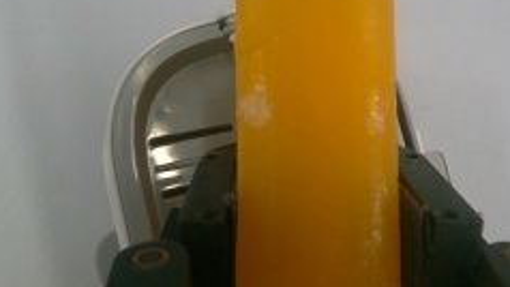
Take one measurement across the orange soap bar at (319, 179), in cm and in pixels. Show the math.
Real span ≈ 2.8 cm
Edge pixels: (238, 179), (397, 179)
Span in pixels = 397 - 238 = 159 px
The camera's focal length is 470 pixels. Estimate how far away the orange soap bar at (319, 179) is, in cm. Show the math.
Distance = focal length * real span / span in pixels = 470 * 2.8 / 159 = 8.3 cm
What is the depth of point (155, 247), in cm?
7.4
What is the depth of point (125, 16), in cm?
18.5
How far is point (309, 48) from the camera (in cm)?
8.0
